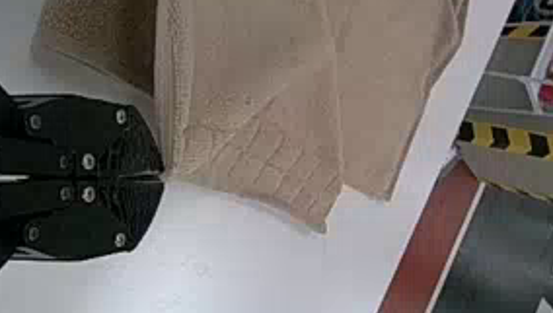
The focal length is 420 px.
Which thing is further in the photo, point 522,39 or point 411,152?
point 522,39

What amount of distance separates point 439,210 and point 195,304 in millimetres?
2427

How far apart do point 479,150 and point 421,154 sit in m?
1.955

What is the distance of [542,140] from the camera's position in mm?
1970

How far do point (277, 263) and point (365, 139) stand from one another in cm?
16.9

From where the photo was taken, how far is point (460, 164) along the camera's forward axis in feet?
8.580

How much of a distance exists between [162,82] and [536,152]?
2.165 meters

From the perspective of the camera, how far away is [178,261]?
0.350m

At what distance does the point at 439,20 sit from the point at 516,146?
183.1 cm

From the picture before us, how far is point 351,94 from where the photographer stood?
1.455ft

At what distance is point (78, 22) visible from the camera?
0.880 feet

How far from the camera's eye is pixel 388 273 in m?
0.591

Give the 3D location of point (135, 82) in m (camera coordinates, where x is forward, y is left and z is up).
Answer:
(0.299, 0.096, 0.050)

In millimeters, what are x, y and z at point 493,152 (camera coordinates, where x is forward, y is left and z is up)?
(2217, -1178, 22)

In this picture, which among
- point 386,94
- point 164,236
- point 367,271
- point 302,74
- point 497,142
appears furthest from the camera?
point 497,142

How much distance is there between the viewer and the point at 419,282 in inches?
102.00

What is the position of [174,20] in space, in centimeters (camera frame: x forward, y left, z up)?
(28.1, 6.6, 8.8)

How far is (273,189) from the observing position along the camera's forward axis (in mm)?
398

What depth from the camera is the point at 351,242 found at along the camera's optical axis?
51.0 cm

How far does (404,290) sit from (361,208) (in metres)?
2.202

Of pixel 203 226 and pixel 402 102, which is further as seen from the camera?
pixel 402 102

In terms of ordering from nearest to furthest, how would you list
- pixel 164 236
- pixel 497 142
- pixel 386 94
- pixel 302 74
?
pixel 164 236 < pixel 302 74 < pixel 386 94 < pixel 497 142
